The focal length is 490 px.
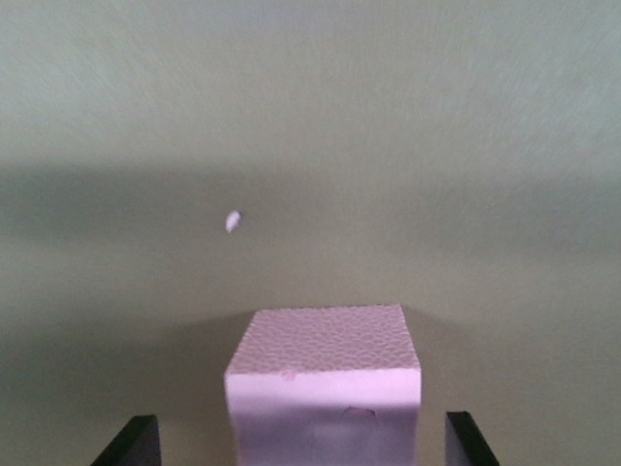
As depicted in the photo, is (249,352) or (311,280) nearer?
(249,352)

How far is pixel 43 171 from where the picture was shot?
19.9 cm

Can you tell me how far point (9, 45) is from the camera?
190 millimetres

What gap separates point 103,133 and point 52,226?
1.76 inches

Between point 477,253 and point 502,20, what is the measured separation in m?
0.087

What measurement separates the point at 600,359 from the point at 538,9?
141mm

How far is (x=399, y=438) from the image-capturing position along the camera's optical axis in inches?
5.45

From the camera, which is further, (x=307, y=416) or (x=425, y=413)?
(x=425, y=413)

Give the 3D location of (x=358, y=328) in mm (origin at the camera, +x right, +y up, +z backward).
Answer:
(17, -34, -172)

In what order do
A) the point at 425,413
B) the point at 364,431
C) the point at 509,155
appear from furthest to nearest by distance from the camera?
the point at 425,413 → the point at 509,155 → the point at 364,431

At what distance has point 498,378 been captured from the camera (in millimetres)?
200

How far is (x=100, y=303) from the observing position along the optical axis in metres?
0.208

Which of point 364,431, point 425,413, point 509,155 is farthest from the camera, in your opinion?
point 425,413

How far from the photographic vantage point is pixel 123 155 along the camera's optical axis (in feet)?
0.639

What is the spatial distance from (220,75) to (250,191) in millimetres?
45

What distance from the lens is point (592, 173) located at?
0.181m

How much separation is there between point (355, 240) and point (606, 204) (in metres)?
0.099

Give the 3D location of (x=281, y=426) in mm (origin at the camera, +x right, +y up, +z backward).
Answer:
(-8, -56, -141)

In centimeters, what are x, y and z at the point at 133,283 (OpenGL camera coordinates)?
(-7.3, -2.1, -20.5)

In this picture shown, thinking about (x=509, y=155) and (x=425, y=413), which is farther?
(x=425, y=413)

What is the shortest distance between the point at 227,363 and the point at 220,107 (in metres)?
0.106

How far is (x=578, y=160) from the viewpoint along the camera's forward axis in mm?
180

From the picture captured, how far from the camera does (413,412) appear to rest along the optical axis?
136 millimetres
